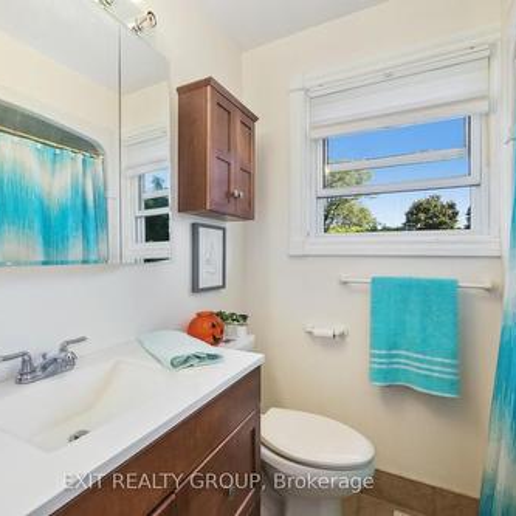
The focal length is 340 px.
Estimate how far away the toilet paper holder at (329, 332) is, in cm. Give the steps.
Opposite edges: (305, 332), (347, 332)
Actual span ≈ 21.8 cm
Span in the image = 347 − 305 = 42 px
Distance = focal length × actual span / span in the image = 340 × 21.8 / 42 = 176.5 cm
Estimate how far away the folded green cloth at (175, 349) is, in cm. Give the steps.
Opposite edges: (147, 332), (213, 363)
Actual span ≈ 23.9 cm
Span in the image = √((213 − 147)² + (363 − 332)²) = 73 px
Distance = focal length × actual span / span in the image = 340 × 23.9 / 73 = 111.3 cm
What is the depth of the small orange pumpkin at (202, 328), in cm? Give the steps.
Opposite edges: (185, 328), (224, 328)
Actual span ≈ 16.5 cm
Span in the image = 224 − 185 = 39 px
Distance = focal length × actual span / span in the image = 340 × 16.5 / 39 = 143.8 cm
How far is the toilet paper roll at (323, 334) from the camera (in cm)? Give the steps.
Opposite edges: (308, 332), (335, 333)
Actual span ≈ 13.7 cm
Span in the image = √((335 − 308)² + (333 − 332)²) = 27 px
Distance = focal length × actual span / span in the image = 340 × 13.7 / 27 = 172.5 cm
